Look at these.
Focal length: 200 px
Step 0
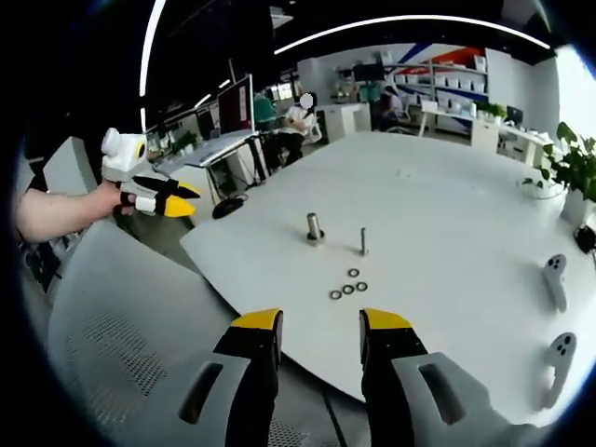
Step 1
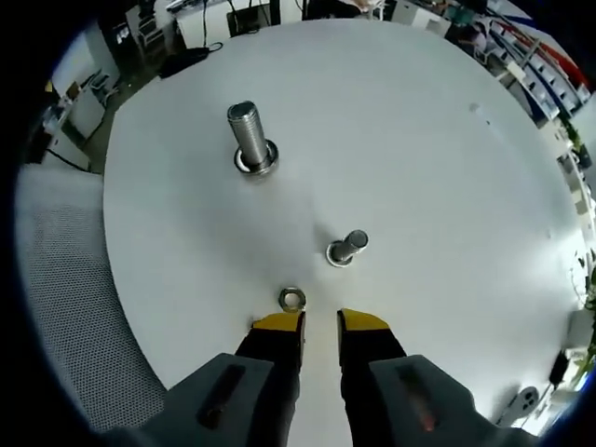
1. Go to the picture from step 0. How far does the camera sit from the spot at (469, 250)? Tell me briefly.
I'd estimate 0.29 m.
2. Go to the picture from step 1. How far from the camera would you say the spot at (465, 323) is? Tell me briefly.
It's 0.12 m away.
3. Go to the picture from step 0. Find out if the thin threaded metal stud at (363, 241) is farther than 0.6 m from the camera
no
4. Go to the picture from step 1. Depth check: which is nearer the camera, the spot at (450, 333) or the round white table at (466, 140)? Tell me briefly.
The nearer one is the spot at (450, 333).
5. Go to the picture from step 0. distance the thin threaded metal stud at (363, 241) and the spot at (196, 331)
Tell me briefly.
The distance is about 0.33 m.
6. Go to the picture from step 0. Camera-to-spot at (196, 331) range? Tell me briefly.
0.25 m.
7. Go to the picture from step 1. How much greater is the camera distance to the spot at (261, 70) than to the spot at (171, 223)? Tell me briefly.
Depth difference is 0.07 m.
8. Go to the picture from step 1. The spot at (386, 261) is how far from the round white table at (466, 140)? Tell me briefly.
Somewhere around 0.21 m.
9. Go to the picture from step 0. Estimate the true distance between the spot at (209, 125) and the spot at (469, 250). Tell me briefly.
About 6.01 m, straight-line.
